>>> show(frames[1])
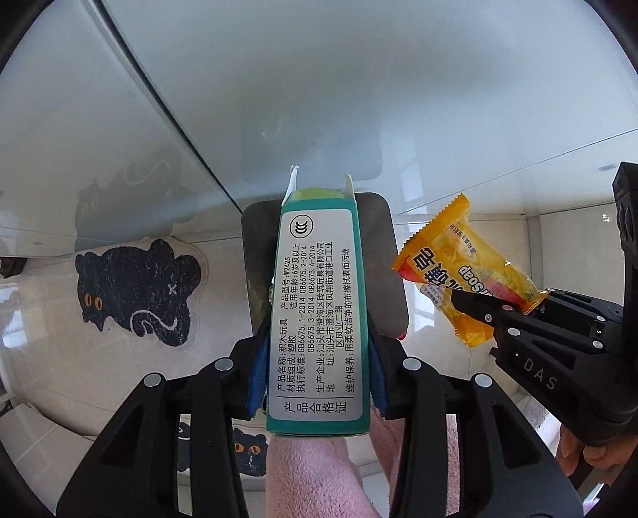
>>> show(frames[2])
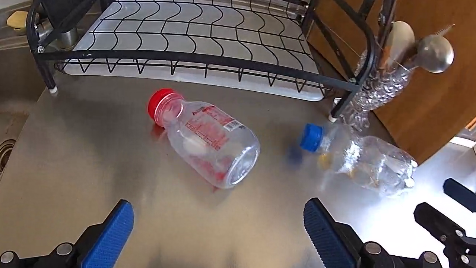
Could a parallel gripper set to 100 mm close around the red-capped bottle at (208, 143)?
Yes.

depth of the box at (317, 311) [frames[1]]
About 97 mm.

